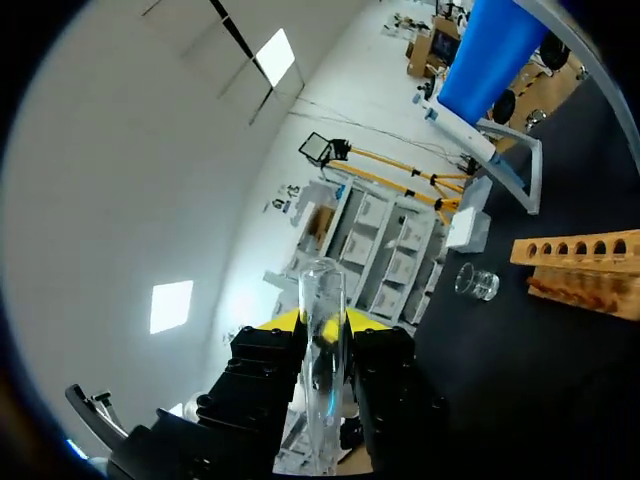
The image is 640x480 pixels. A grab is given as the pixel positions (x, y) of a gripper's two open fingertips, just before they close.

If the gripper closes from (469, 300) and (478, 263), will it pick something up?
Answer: Yes

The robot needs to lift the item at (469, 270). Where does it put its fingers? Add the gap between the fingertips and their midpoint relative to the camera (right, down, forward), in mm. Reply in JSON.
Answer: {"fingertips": [[467, 301], [481, 263]], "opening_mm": 86, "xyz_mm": [310, 101, 345]}

